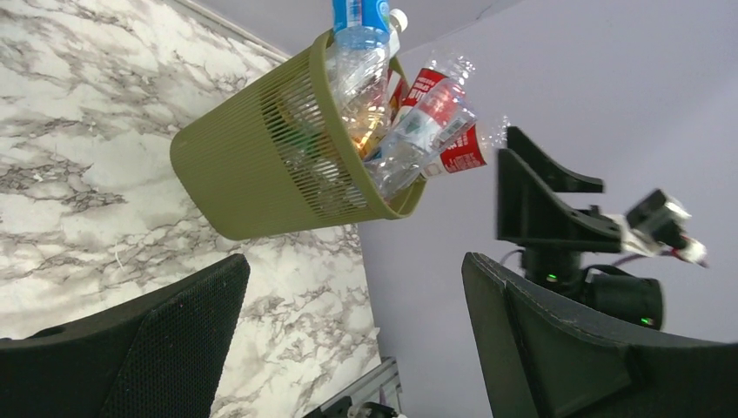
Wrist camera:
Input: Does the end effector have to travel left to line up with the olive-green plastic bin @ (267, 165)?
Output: Yes.
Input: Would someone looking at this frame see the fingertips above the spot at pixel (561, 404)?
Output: Yes.
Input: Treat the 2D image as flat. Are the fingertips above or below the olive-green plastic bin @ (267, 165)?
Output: Below.
